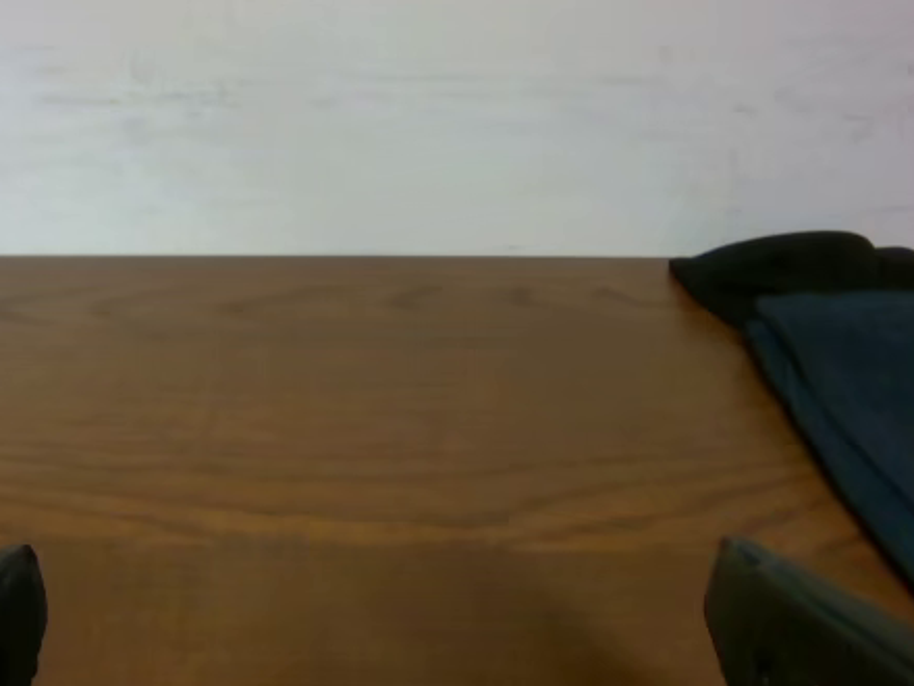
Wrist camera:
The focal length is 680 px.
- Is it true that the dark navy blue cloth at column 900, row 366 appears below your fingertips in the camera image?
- no
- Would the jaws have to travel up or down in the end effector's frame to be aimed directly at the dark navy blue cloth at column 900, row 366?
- down
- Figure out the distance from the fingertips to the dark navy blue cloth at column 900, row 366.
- 41.7 centimetres
